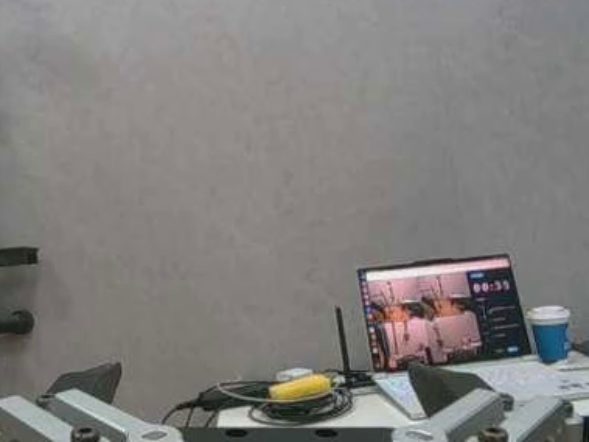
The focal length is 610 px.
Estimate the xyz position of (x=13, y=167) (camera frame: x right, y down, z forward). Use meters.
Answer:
(-0.720, -0.138, 1.502)

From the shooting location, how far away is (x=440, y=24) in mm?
1599

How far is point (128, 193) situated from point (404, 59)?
0.78 m

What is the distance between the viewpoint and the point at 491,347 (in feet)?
4.44

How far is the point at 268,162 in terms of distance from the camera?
5.081 ft

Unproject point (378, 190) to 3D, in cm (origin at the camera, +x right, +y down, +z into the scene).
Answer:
(20.9, -7.6, 156.4)

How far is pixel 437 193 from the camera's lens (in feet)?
5.17

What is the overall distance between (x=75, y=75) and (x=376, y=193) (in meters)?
0.83

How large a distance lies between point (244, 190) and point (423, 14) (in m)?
0.64

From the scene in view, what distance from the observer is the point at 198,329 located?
4.960 ft

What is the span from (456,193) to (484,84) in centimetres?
28.7

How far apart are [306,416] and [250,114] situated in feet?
2.55

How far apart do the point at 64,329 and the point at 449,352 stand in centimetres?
92.5

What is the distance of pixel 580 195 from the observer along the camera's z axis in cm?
159.9

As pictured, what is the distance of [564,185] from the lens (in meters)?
1.60

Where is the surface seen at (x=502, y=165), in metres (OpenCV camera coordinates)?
(0.522, -0.138, 1.590)

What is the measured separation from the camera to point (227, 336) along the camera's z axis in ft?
4.97

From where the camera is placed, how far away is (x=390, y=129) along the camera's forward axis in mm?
1576
